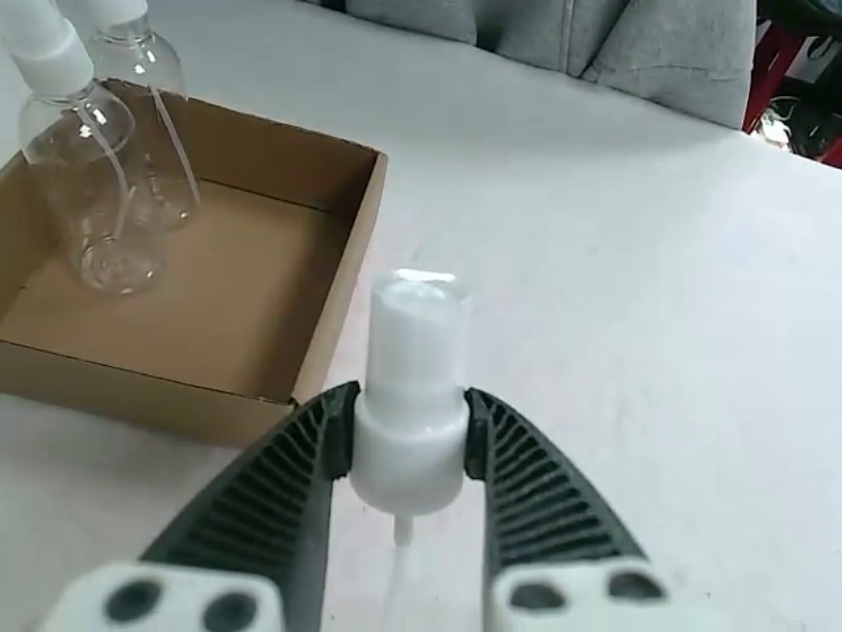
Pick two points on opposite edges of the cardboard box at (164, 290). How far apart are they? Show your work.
Real size ~ 16.0 cm
Edges: (133, 421), (209, 104)
Size in pixels = sqrt((209 - 133)**2 + (421 - 104)**2) = 326 px
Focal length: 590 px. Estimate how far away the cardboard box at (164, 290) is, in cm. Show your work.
Distance = focal length * real size / size in pixels = 590 * 16.0 / 326 = 29.0 cm
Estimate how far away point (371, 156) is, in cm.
30.5
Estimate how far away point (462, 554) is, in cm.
26.8
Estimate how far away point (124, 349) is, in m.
0.28
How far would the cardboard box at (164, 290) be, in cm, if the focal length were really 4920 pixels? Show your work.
Distance = focal length * real size / size in pixels = 4920 * 16.0 / 326 = 241.5 cm
